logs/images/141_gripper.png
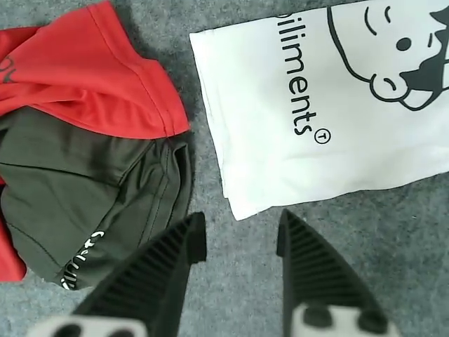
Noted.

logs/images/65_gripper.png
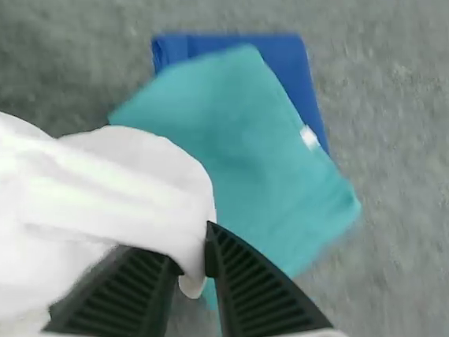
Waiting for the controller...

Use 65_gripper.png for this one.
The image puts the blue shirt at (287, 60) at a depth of 316 mm.
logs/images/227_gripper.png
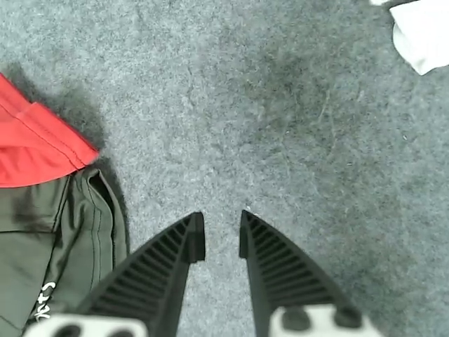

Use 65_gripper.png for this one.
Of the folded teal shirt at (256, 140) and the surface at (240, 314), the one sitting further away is the folded teal shirt at (256, 140).
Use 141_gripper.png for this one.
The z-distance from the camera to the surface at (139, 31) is 252 mm.
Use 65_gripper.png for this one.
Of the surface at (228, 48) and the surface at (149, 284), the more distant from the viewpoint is the surface at (228, 48).
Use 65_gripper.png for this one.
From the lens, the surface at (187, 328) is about 273 mm away.
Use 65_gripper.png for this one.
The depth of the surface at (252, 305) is 92 mm.
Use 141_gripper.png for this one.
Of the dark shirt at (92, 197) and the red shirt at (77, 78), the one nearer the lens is the red shirt.
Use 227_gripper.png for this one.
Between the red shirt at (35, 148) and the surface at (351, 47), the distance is 235 mm.
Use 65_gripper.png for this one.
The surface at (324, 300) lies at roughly 314 mm from the camera.
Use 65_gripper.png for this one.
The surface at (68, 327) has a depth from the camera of 78 mm.
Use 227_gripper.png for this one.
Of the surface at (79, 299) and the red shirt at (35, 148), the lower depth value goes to the red shirt at (35, 148).
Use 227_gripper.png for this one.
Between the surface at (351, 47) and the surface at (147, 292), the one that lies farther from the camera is the surface at (351, 47).
